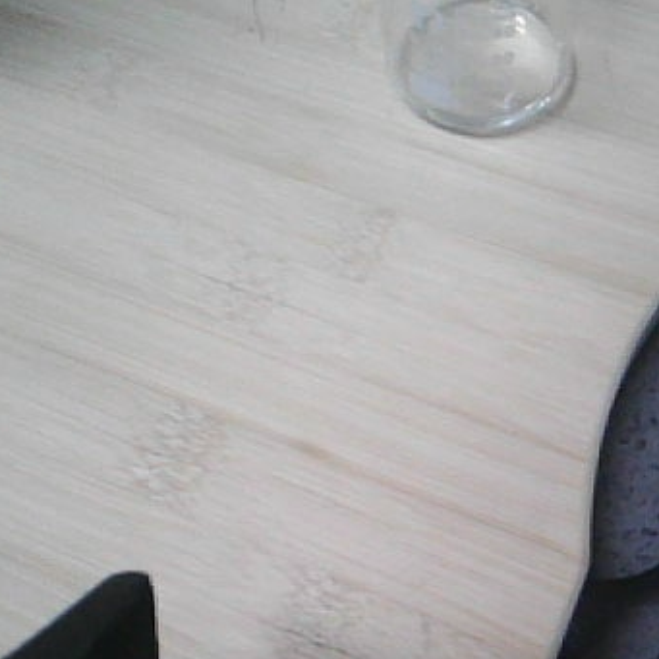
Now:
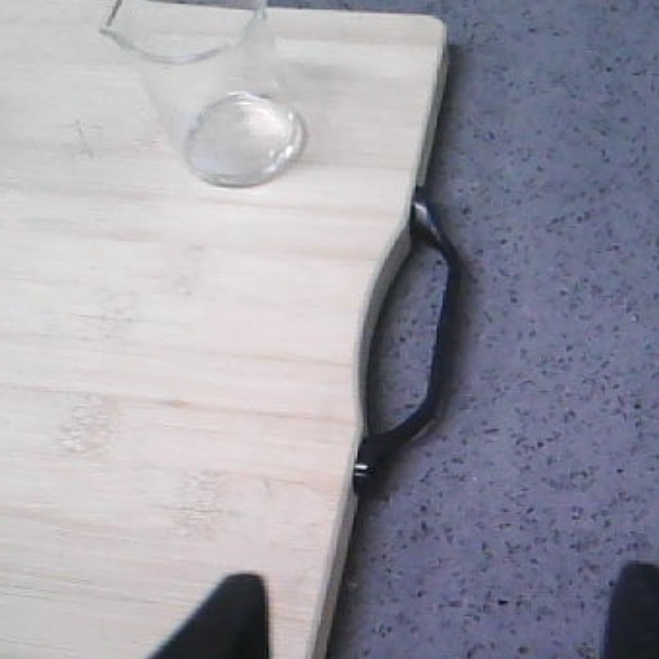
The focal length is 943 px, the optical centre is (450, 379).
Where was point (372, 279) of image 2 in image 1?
[639, 326]
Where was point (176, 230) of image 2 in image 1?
[361, 178]
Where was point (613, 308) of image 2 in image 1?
out of view
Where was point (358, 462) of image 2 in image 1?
[571, 627]
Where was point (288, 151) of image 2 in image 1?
[547, 98]
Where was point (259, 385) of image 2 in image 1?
[441, 454]
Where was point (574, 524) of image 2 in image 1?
out of view
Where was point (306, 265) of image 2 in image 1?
[542, 279]
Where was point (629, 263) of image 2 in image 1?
out of view
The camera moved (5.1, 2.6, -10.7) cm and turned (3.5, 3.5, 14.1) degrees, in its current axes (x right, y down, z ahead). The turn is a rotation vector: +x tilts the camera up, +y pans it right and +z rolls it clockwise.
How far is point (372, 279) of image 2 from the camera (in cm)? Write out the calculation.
Match in image 1: (639, 326)
Lens distortion: small
Corrected for the turn = (639, 326) rotated by (-3.5, -3.5, -14.1) degrees = (569, 346)
Shift in x = 569 − 372 = 197 px
Pixels from centre = 569 − 450 = 119 px
Depth = (focal length × move right − pixels from centre × move ahead) / shift = (943 × 5.1 − 119 × (-10.7)) / 197 = (4809.3 − (-1273.3)) / 197 = 6082.6 / 197 = 30.9 cm
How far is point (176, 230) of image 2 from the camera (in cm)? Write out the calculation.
Match in image 1: (361, 178)
Lens distortion: small
Corrected for the turn = (361, 178) rotated by (-3.5, -3.5, -14.1) degrees = (265, 270)
Shift in x = 265 − 176 = 89 px
Pixels from centre = 265 − 450 = -185 px
Depth = (focal length × move right − pixels from centre × move ahead) / shift = (943 × 5.1 − (-185) × (-10.7)) / 89 = (4809.3 − 1979.5) / 89 = 2829.8 / 89 = 31.8 cm
